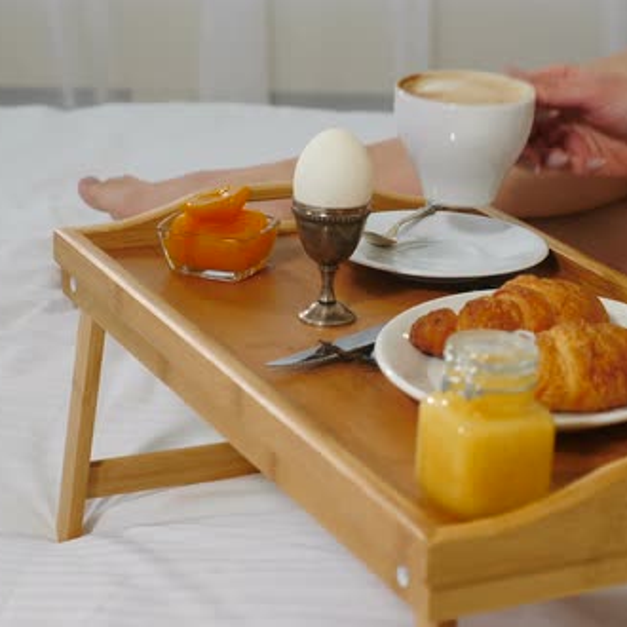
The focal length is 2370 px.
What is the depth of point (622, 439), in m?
1.343
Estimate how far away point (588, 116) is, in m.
1.703
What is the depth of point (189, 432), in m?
1.742
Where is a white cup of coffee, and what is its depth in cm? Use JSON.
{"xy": [462, 132], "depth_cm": 153.4}
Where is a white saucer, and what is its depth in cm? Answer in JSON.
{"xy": [428, 369], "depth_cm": 140.5}
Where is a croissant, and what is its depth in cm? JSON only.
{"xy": [512, 310], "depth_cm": 143.3}
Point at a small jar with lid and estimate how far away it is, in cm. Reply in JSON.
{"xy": [485, 428], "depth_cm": 120.8}
